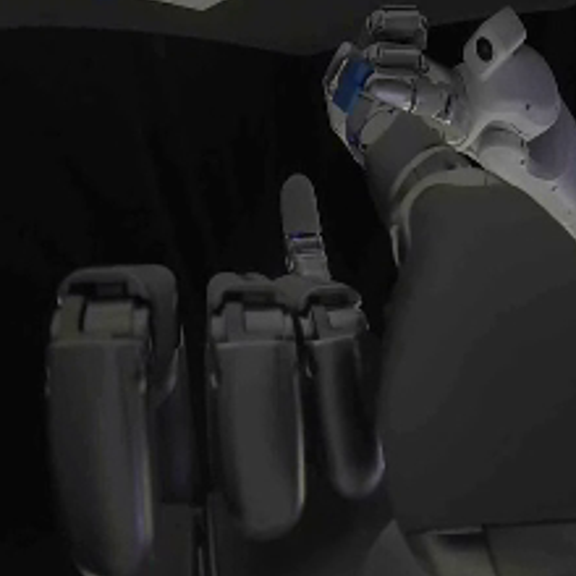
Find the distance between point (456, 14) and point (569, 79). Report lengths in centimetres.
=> roughly 71.6 cm
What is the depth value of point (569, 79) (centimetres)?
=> roughly 81.4 cm
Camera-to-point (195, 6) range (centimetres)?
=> roughly 32.8 cm
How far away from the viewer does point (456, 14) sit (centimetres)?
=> roughly 49.9 cm
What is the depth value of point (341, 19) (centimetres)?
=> roughly 49.7 cm
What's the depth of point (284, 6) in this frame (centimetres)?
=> roughly 40.0 cm
